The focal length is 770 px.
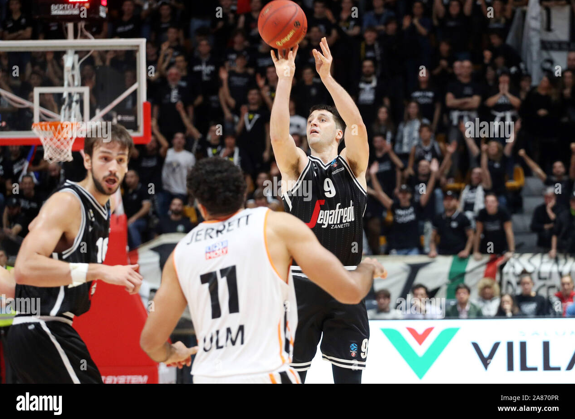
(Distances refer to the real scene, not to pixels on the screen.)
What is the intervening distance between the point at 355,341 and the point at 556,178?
6.43 metres

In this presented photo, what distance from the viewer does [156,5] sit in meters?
13.0

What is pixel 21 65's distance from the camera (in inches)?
320

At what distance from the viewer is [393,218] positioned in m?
10.4

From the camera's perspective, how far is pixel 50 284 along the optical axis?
189 inches

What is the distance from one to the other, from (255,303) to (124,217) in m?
4.26

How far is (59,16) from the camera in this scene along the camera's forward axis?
792 cm

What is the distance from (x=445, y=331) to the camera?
306 inches

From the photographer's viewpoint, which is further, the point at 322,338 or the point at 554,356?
the point at 554,356

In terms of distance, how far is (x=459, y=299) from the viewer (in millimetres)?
9031

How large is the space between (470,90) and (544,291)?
3.68 meters

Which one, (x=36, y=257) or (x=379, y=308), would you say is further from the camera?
(x=379, y=308)

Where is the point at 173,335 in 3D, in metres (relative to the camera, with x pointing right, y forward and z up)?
(-1.29, 8.73, -1.43)

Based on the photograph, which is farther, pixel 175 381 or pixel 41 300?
pixel 175 381

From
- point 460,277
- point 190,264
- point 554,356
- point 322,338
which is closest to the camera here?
point 190,264

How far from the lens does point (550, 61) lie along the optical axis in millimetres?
12759

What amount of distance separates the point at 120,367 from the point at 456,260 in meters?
4.33

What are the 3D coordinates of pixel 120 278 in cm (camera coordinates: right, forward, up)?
(-102, 466, -42)

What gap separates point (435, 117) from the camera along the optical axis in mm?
11556

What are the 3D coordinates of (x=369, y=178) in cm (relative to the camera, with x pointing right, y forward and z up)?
(115, 1074, 44)

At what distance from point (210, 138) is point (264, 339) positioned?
7536 millimetres

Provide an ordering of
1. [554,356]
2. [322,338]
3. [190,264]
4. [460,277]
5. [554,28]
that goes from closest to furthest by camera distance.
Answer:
[190,264] < [322,338] < [554,356] < [460,277] < [554,28]

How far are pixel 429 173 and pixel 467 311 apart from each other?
7.96 ft
